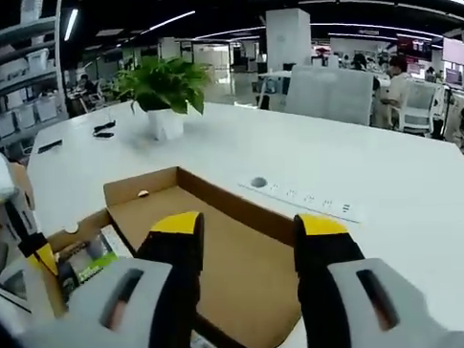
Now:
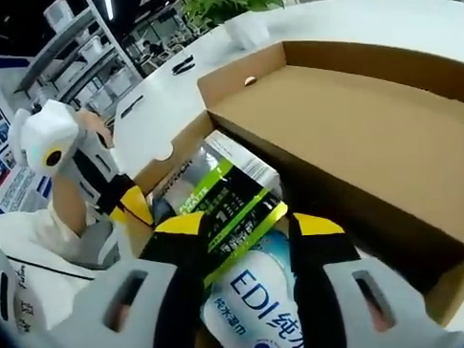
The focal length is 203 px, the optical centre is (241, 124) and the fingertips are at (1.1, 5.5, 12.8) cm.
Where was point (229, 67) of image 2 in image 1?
[128, 178]
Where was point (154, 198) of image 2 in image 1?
[60, 258]
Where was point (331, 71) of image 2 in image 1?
[205, 203]
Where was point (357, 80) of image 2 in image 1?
[218, 218]
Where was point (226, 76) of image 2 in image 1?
[125, 187]
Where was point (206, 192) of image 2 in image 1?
[98, 269]
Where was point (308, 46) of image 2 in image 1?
[193, 179]
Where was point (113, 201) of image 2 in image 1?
[31, 249]
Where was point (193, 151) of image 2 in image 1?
[92, 235]
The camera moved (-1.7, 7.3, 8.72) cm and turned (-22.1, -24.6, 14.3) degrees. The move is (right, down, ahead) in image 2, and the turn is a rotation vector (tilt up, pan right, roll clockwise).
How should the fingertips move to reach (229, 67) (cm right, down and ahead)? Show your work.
Same point in image 1: (128, 178)
Lens distortion: too large to triangulate
Estimated depth ≈ 28.0 cm
Right of the camera ≈ -1.8 cm
Down from the camera ≈ -8.2 cm
Offset = (right, down, depth) - fingertips = (-1.8, -8.2, 28.0) - (1.1, 5.5, 12.8) = (-2.9, -13.7, 15.2) cm
Would the fingertips close on that exact spot? no
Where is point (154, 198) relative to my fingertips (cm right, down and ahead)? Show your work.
Same point in image 1: (60, 258)
Lens distortion: too large to triangulate
Estimated depth ≈ 22.3 cm
Right of the camera ≈ -10.9 cm
Down from the camera ≈ 9.2 cm
Offset = (right, down, depth) - fingertips = (-10.9, 9.2, 22.3) - (1.1, 5.5, 12.8) = (-12.0, 3.7, 9.5) cm
Would the fingertips close on that exact spot? no
